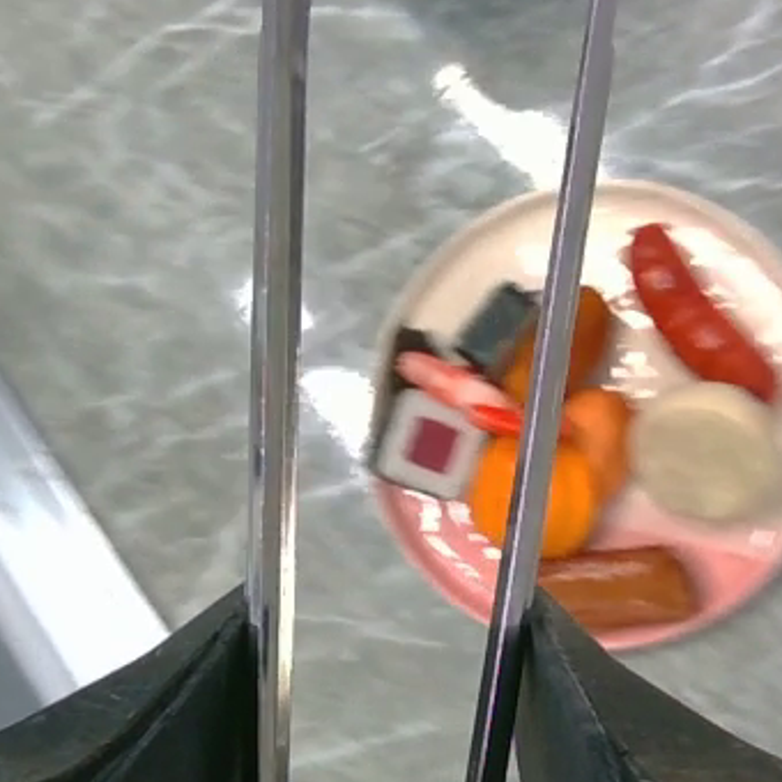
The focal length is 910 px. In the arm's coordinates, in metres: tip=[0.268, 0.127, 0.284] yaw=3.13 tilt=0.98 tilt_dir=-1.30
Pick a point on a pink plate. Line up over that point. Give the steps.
Pink plate: pixel (734, 562)
Going straight down, the gripper lands at: (640, 560)
Offset right in the picture ≈ 0.036 m
Offset up in the picture ≈ -0.001 m
Picture right, in the arm's axes = (cos(yaw), sin(yaw)) = (cos(3.13), sin(3.13)) = (-1.000, 0.012)
Picture up, in the arm's axes = (-sin(yaw), cos(yaw)) = (-0.012, -1.000)
Move = offset right × picture right + offset up × picture up = 0.036 × (-1.000, 0.012) + (-0.001) × (-0.012, -1.000) = (-0.036, 0.001) m
New position = tip + move = (0.268, 0.127) + (-0.036, 0.001) = (0.232, 0.128) m
Distance to move = √((-0.036)² + 0.001²) = 0.036 m
Lined up already (within 0.02 m)? 0.036 ≥ 0.02, so no
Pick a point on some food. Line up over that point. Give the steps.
Food: pixel (709, 343)
Going straight down, the gripper lands at: (640, 560)
Offset right in the picture ≈ 0.030 m
Offset up in the picture ≈ 0.088 m
Picture right, in the arm's axes = (cos(yaw), sin(yaw)) = (cos(3.13), sin(3.13)) = (-1.000, 0.012)
Picture up, in the arm's axes = (-sin(yaw), cos(yaw)) = (-0.012, -1.000)
Move = offset right × picture right + offset up × picture up = 0.030 × (-1.000, 0.012) + 0.088 × (-0.012, -1.000) = (-0.031, -0.088) m
New position = tip + move = (0.268, 0.127) + (-0.031, -0.088) = (0.237, 0.039) m
Distance to move = √((-0.031)² + (-0.088)²) = 0.093 m
Lined up already (within 0.02 m)? 0.093 ≥ 0.02, so no
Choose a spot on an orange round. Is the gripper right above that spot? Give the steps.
Orange round: pixel (571, 518)
Going straight down, the gripper lands at: (640, 560)
Offset right in the picture ≈ -0.027 m
Offset up in the picture ≈ 0.018 m
Picture right, in the arm's axes = (cos(yaw), sin(yaw)) = (cos(3.13), sin(3.13)) = (-1.000, 0.012)
Picture up, in the arm's axes = (-sin(yaw), cos(yaw)) = (-0.012, -1.000)
Move = offset right × picture right + offset up × picture up = -0.027 × (-1.000, 0.012) + 0.018 × (-0.012, -1.000) = (0.027, -0.018) m
New position = tip + move = (0.268, 0.127) + (0.027, -0.018) = (0.295, 0.109) m
Distance to move = √(0.027² + (-0.018)²) = 0.032 m
Lined up (within 0.02 m)? 0.032 ≥ 0.02, so no
